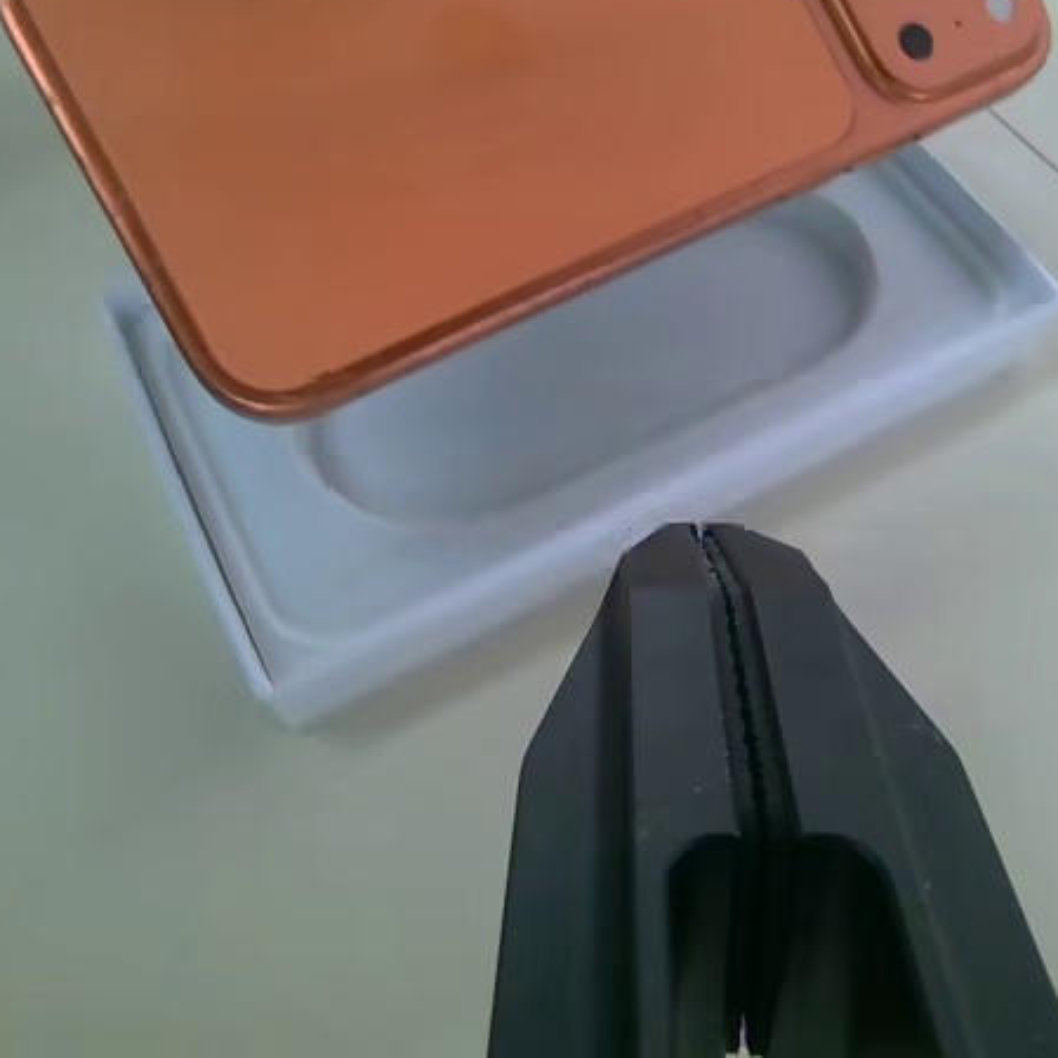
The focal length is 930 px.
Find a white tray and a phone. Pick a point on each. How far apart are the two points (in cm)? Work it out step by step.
White tray: pixel (378, 533), depth ≈ 18.4 cm
Phone: pixel (314, 192), depth ≈ 13.6 cm
Offset in the image plane ≈ 5.2 cm
Depth offset = 18.4 − 13.6 = 4.8 cm
Distance = √(offset in the image plane² + depth offset²) = √(5.2² + 4.8²) = 7.1 cm
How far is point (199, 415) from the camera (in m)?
0.195
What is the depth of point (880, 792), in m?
0.061
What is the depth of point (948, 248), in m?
0.234
